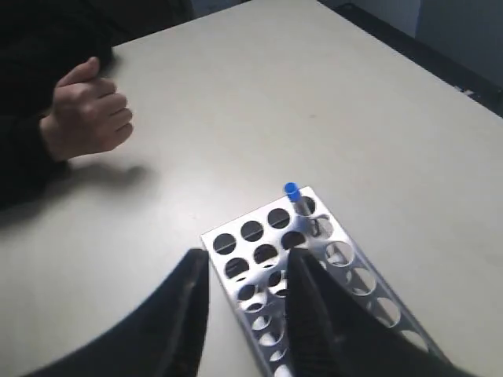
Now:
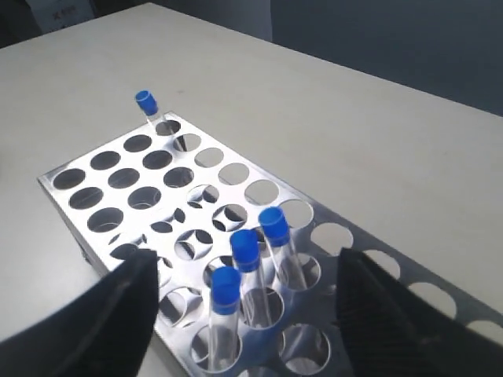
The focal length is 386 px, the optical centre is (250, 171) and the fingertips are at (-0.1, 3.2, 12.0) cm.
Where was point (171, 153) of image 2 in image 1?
[305, 237]
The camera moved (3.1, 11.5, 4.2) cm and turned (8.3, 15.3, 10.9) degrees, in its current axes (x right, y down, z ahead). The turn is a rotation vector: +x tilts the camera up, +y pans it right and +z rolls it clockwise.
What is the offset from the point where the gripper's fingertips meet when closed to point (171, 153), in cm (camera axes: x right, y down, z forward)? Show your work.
Same point in image 1: (305, 237)
Lens distortion: small
With the camera's turn undone = (305, 237) rotated by (-8.3, -15.3, -10.9) degrees = (219, 294)
Parallax in y = 294 − 153 = 141 px
Pixels from centre = 294 − 171 = 123 px
Depth = (focal length × move down − pixels from centre × move ahead) / parallax = (386 × 11.5 − 123 × 4.2) / 141 = (4439 − 516.6) / 141 = 3922.4 / 141 = 27.8 cm
Right of the camera = (x − centre x) × depth / focal length = (171 − 250) × 27.8 / 386 = -5.7 cm
Down from the camera = (y − centre y) × depth / focal length = (153 − 171) × 27.8 / 386 = -1.3 cm
Offset = (right, down, depth) − fingertips = (-5.7, -1.3, 27.8) − (-0.1, 3.2, 12.0) = (-5.6, -4.5, 15.8) cm
Would closing now pinch that exact spot? no
